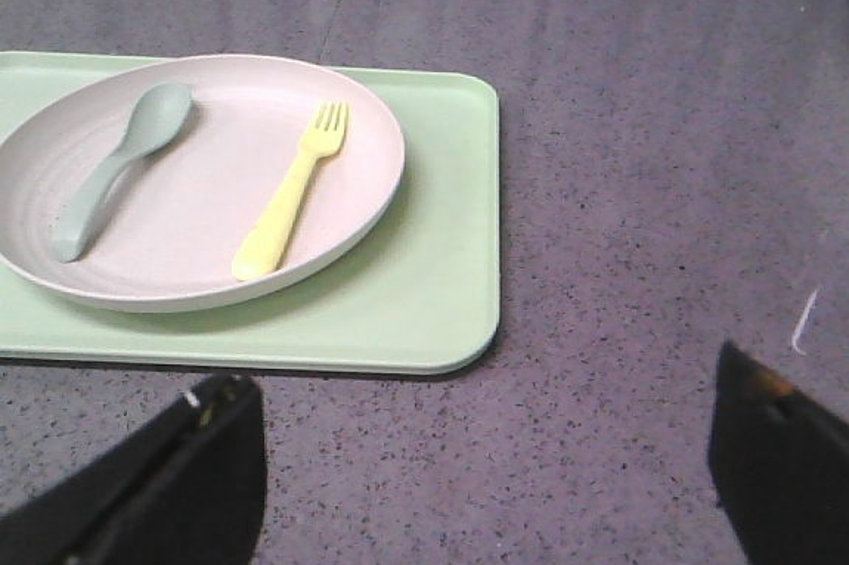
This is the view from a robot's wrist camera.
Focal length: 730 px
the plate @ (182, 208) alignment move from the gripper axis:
16.6 cm to the left; 6.6 cm down
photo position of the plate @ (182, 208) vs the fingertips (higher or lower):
higher
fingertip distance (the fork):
28.5 cm
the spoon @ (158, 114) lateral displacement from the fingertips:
20.2 cm to the left
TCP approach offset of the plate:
28.8 cm
